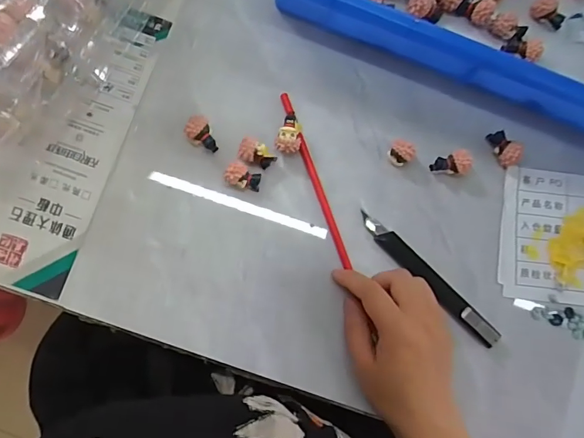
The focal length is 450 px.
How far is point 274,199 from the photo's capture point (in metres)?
0.367

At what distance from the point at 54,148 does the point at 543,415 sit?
1.452 ft

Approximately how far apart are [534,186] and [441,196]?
0.262 feet

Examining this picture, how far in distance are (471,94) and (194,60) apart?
0.783 ft

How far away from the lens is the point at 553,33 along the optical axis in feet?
1.384

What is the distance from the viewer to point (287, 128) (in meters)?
0.358

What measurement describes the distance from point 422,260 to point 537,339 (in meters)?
0.108

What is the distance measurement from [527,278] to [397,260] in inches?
4.38

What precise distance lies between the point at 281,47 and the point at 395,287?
218 millimetres

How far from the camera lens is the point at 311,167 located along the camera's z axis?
371mm

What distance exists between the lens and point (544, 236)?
38.7 centimetres

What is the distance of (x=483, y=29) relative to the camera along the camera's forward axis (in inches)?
16.21

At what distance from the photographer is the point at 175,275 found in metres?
0.352

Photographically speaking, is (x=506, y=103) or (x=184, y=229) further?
(x=506, y=103)

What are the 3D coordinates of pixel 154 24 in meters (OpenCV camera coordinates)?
(-0.118, -0.167, 0.380)

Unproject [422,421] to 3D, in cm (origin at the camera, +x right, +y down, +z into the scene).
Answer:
(8.9, 13.8, 31.4)

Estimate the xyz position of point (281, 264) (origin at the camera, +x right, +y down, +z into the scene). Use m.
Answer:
(-0.009, 0.036, 0.362)

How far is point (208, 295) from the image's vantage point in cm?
35.3

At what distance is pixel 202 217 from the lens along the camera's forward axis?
356mm
